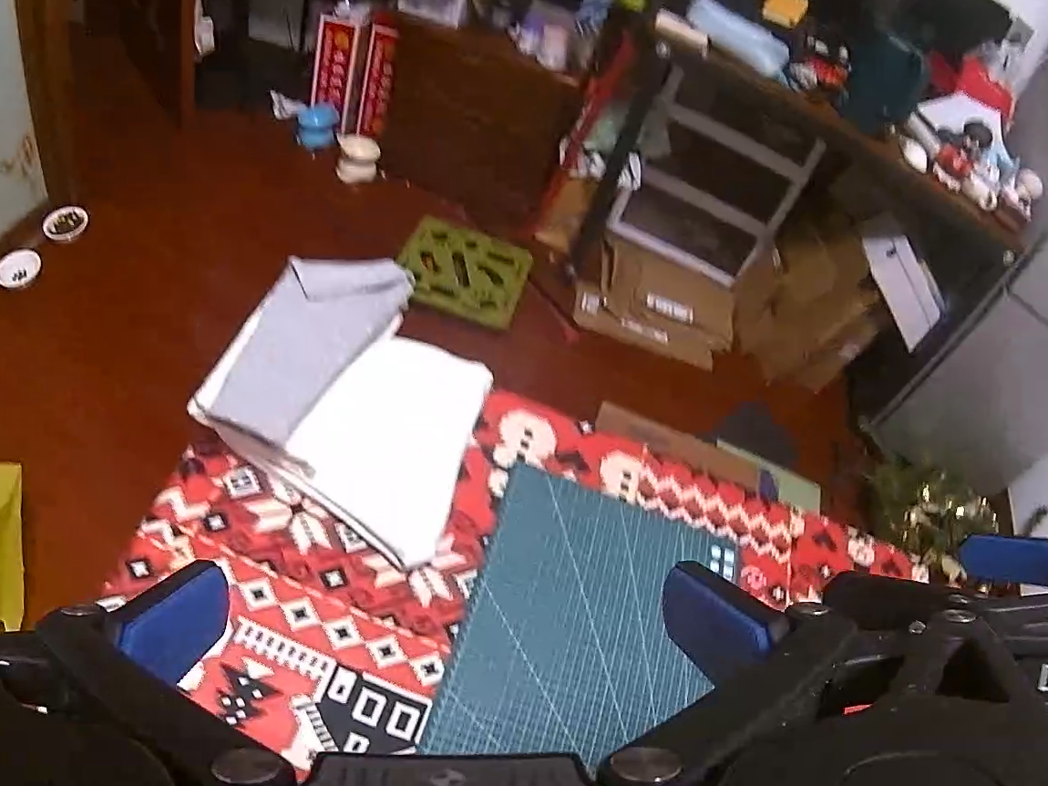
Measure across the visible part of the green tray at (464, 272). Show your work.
True size: about 31.8 cm
Edge pixels: (399, 250), (522, 293)
Size in pixels = sqrt((522 - 399)^2 + (293 - 250)^2) = 130 px
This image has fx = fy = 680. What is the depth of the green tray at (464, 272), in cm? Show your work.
Depth = focal length * true size / size in pixels = 680 * 31.8 / 130 = 166.3 cm
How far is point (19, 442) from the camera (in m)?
1.116
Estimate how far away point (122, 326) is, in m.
1.333
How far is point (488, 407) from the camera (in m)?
0.789
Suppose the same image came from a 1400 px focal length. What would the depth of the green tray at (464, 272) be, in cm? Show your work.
Depth = focal length * true size / size in pixels = 1400 * 31.8 / 130 = 342.5 cm
